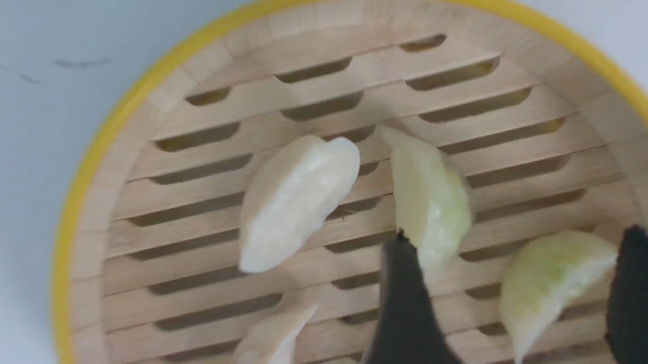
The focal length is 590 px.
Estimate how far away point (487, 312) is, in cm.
23.4
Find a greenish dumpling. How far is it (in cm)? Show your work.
Location: (544, 279)
Edge pixels: (503, 324), (592, 233)
Apparent size = √((592 − 503)² + (324 − 233)²) = 127 px
Physical size ≈ 4.9 cm
Distance from the camera = focal length × physical size / apparent size = 590 × 4.9 / 127 = 22.8 cm
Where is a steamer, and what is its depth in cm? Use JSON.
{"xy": [115, 118], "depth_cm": 22.7}
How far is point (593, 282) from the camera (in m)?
0.217
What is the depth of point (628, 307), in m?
0.103
